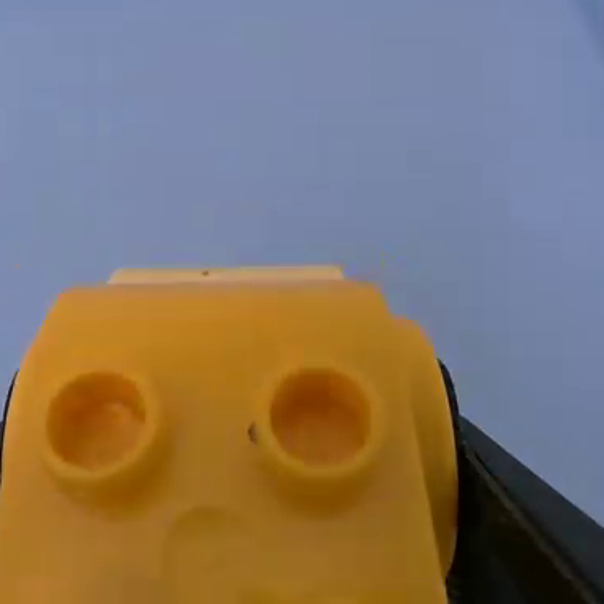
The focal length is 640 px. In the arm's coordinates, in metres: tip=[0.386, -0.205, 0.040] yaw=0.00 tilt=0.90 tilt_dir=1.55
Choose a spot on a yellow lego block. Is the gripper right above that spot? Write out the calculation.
Yellow lego block: pixel (210, 356)
Where the gripper would land: (232, 456)
Error right in the image ≈ -0.003 m
Error up in the image ≈ 0.009 m
Image right, in the arm's axes = (cos(yaw), sin(yaw)) = (cos(0.00), sin(0.00)) = (1.000, 0.000)
Image up, in the arm's axes = (-sin(yaw), cos(yaw)) = (0.000, 1.000)
Move = error right × image right + error up × image up = -0.003 × (1.000, 0.000) + 0.009 × (0.000, 1.000) = (-0.003, 0.009) m
Target = tip + move = (0.386, -0.205) + (-0.003, 0.009) = (0.383, -0.196) m
Length of the move = √((-0.003)² + 0.009²) = 0.009 m
Lined up (within 0.02 m)? 0.009 < 0.02, so yes
